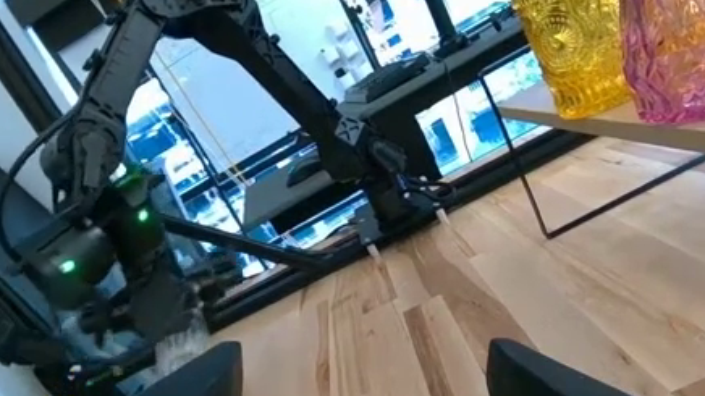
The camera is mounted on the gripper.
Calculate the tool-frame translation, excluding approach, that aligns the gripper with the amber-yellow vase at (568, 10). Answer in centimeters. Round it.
right by 14 centimeters, up by 9 centimeters

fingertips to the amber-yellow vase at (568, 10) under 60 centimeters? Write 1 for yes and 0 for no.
1

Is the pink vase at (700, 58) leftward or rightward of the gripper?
right

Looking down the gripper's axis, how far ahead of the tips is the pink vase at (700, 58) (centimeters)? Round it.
15 centimeters

